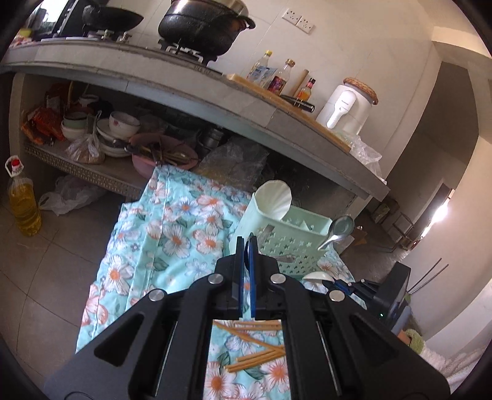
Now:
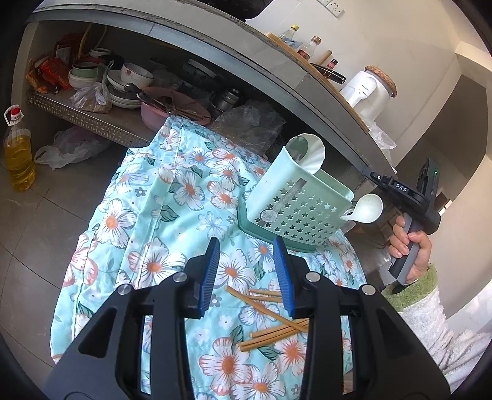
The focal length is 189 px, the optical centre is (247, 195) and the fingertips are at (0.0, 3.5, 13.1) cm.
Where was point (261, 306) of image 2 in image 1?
[246, 335]
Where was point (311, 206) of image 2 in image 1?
[285, 245]
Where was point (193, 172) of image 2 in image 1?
[178, 224]
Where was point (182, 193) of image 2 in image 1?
[170, 245]
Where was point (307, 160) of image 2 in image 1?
[275, 204]
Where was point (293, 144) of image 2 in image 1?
[260, 192]
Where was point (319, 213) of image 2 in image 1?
[294, 249]
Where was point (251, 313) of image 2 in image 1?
[237, 341]
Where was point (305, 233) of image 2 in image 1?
[286, 267]
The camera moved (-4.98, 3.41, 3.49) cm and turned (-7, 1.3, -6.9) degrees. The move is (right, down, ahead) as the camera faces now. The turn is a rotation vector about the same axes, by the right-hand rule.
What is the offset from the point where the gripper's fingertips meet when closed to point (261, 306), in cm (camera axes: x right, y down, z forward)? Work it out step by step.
In image 1: (246, 335)
Lens distortion: too large to triangulate
Estimated depth ≈ 21.4 cm
Right of the camera ≈ 1.9 cm
Down from the camera ≈ 14.3 cm
Offset = (right, down, depth) - fingertips = (1.9, 14.3, 21.4) - (0.0, 3.5, 13.1) = (1.9, 10.8, 8.3) cm
Is that point where the fingertips would close? no
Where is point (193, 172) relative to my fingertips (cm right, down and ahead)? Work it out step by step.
In image 1: (178, 224)
Lens distortion: too large to triangulate
Estimated depth ≈ 29.3 cm
Right of the camera ≈ -8.6 cm
Down from the camera ≈ -3.8 cm
Offset = (right, down, depth) - fingertips = (-8.6, -3.8, 29.3) - (0.0, 3.5, 13.1) = (-8.6, -7.3, 16.2) cm
Is that point where the fingertips would close? no
